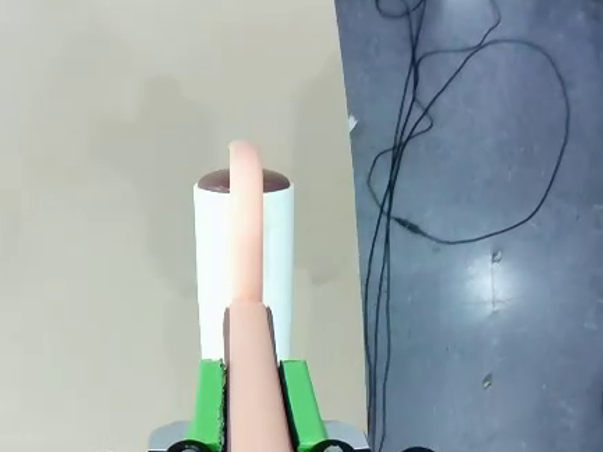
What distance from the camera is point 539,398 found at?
4.056 ft

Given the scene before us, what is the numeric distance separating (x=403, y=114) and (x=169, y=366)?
0.978 meters

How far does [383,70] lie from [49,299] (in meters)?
1.016

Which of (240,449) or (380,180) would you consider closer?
(240,449)

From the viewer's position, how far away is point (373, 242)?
1.234 metres

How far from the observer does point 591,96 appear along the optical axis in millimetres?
1154

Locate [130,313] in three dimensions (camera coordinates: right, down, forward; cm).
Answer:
(-12.9, 6.5, 36.4)

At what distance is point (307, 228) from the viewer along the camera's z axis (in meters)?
0.349

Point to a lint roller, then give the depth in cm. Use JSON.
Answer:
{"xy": [241, 249], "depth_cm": 17.5}

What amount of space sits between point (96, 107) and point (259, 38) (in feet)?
0.427

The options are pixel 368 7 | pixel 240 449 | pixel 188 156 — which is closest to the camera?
pixel 240 449

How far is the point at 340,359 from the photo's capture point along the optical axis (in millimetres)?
356

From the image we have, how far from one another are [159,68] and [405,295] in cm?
100.7

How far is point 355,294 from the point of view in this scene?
1.151 ft

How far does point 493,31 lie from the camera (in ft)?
3.799

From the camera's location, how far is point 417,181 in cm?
121.0

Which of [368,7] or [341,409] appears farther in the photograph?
[368,7]

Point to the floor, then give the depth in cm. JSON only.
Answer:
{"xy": [475, 146], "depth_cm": 119.1}

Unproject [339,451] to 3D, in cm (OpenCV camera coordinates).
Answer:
(0.9, 5.0, 10.5)
